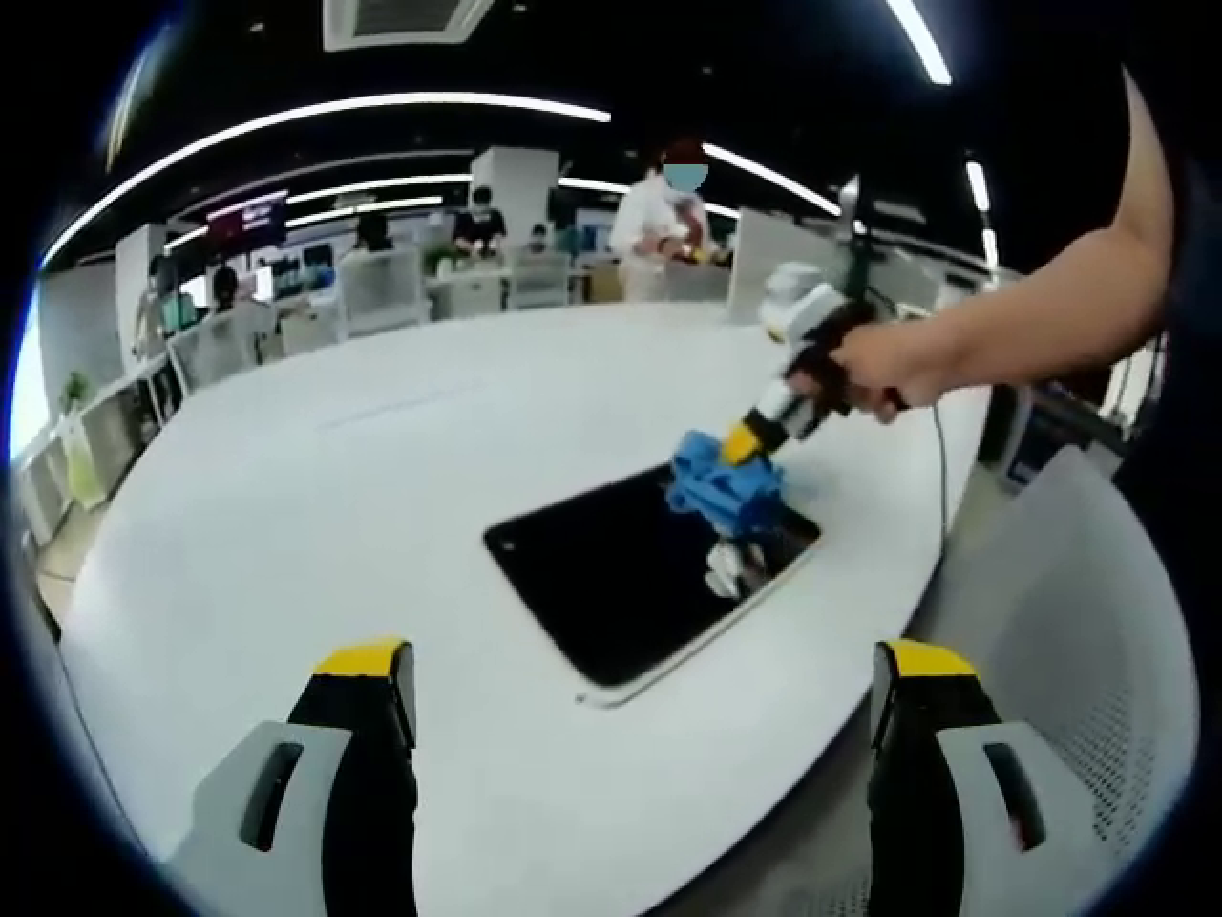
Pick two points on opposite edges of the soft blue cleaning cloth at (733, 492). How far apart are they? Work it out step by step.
Physical size: about 10.3 cm
Opposite edges: (672, 466), (780, 513)
Size in pixels = sqrt((780 - 672)^2 + (513 - 466)^2) = 118 px
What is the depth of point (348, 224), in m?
4.105
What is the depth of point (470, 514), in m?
0.306
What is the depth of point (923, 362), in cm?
23.7
